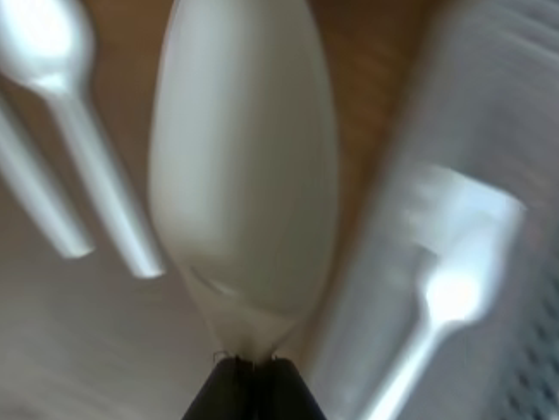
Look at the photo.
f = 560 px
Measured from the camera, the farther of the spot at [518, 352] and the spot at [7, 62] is the spot at [518, 352].
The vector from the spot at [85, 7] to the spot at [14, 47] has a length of 40 millimeters.
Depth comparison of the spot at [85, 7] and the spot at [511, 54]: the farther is the spot at [511, 54].
